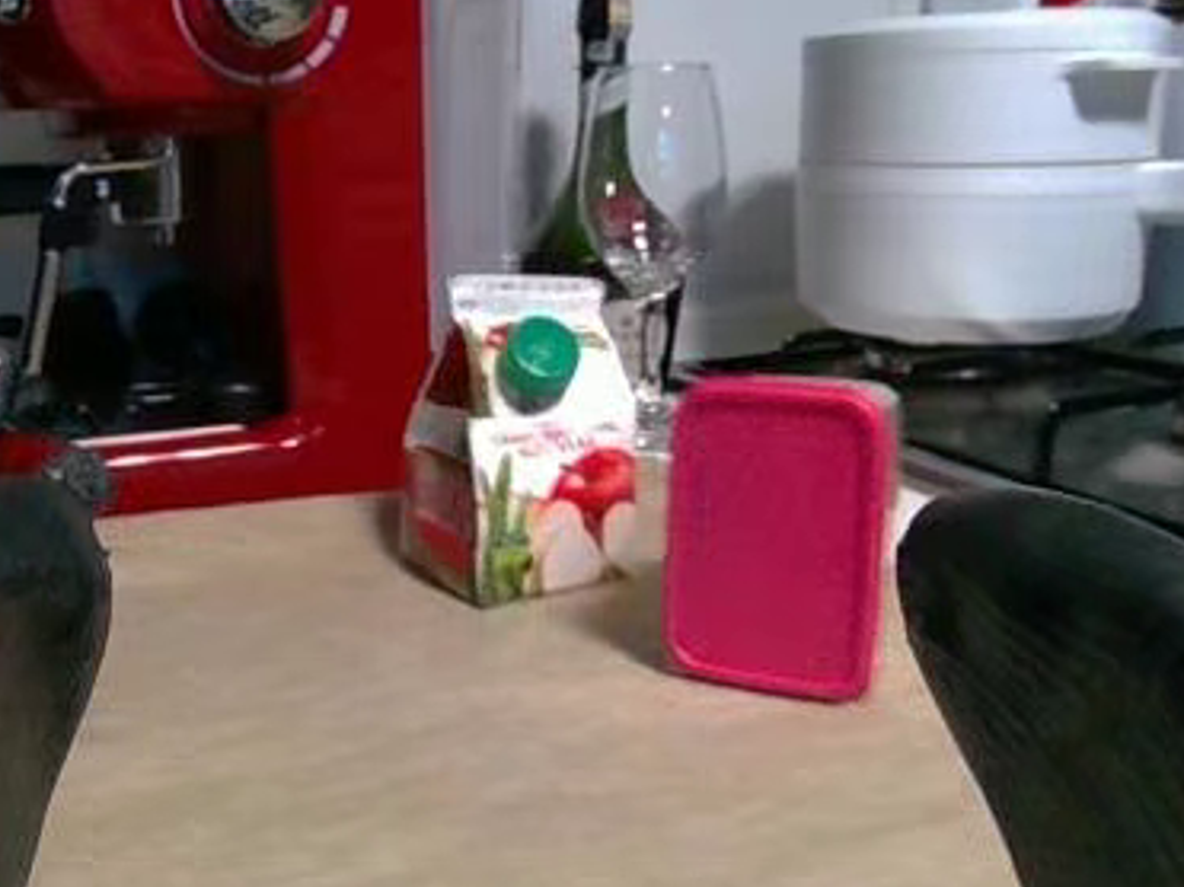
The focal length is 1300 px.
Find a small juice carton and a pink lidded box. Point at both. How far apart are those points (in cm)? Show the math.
Small juice carton: pixel (502, 438), depth ≈ 47.2 cm
Pink lidded box: pixel (780, 534), depth ≈ 38.4 cm
Difference across the image ≈ 8.0 cm
Depth difference = 47.2 - 38.4 = 8.8 cm
Total distance = √(difference across the image² + depth difference²) = √(8.0² + 8.8²) = 11.9 cm
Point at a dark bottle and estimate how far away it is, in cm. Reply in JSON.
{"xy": [592, 151], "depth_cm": 75.0}
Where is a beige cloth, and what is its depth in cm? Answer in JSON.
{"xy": [432, 821], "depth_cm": 32.8}
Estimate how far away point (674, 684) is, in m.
0.404
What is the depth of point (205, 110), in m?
0.554
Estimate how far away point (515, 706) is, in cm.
39.2
